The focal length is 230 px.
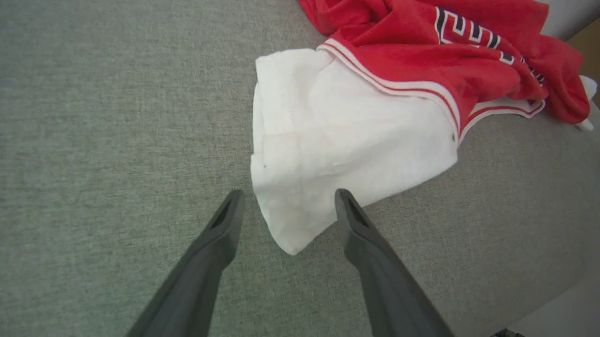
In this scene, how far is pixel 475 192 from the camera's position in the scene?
0.178 meters

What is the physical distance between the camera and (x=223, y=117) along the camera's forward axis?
0.135 m

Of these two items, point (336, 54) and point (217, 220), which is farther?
point (336, 54)

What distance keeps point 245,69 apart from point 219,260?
0.391ft

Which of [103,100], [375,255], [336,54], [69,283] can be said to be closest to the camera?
[375,255]

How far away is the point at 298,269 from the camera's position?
125 millimetres

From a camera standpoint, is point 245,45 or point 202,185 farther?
point 245,45

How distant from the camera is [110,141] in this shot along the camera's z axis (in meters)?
0.114

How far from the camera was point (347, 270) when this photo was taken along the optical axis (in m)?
0.133

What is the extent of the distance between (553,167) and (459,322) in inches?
7.81

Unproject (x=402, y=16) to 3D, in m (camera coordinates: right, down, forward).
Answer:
(0.071, -0.100, 0.154)

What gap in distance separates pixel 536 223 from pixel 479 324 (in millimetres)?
110

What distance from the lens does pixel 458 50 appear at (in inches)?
6.78

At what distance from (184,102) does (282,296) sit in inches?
4.70

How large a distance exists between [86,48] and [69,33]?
17 millimetres

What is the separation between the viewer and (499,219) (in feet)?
0.584

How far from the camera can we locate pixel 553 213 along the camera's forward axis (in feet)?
0.658

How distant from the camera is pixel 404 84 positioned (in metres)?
0.142

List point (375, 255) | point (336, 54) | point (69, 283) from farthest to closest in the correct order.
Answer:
1. point (336, 54)
2. point (69, 283)
3. point (375, 255)

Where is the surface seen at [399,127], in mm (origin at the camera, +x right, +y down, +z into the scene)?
(58, -20, 132)

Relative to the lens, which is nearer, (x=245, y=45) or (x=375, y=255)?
(x=375, y=255)

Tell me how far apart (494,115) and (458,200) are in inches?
4.26

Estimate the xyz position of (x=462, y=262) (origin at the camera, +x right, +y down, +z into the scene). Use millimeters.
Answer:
(115, 70, 158)
